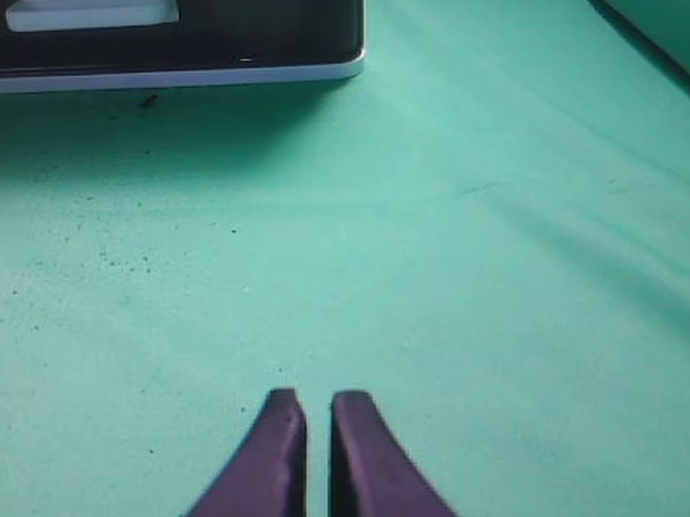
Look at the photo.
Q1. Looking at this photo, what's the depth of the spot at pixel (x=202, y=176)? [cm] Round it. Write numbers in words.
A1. Forty-one centimetres

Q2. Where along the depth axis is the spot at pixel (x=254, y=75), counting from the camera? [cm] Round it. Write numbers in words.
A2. Forty-eight centimetres

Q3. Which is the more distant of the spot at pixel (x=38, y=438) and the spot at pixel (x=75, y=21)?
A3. The spot at pixel (x=75, y=21)

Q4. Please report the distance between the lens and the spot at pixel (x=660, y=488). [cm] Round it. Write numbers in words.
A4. Twenty-six centimetres

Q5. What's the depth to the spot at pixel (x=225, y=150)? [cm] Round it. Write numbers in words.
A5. Forty-three centimetres

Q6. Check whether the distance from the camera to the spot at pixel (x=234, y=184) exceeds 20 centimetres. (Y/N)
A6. Y

